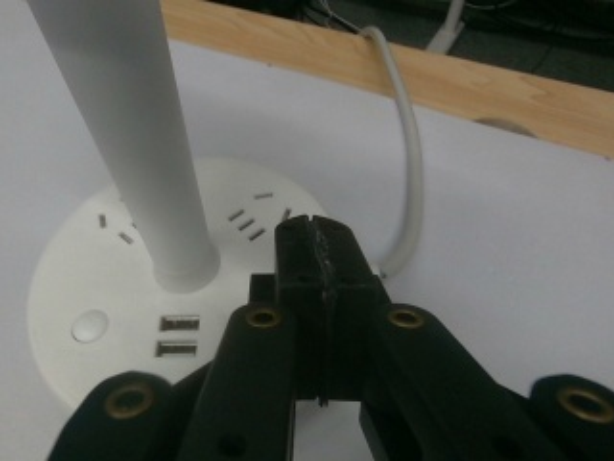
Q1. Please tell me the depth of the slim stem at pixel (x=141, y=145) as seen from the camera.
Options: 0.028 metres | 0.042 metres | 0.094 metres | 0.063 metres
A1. 0.094 metres

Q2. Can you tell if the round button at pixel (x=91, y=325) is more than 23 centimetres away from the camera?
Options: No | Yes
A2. No

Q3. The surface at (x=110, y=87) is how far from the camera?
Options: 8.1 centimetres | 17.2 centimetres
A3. 8.1 centimetres

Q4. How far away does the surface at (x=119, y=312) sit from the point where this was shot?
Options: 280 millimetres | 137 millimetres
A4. 137 millimetres

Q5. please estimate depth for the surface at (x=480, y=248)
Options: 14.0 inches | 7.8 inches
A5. 7.8 inches

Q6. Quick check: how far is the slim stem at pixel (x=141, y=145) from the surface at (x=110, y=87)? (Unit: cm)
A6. 1.6 centimetres

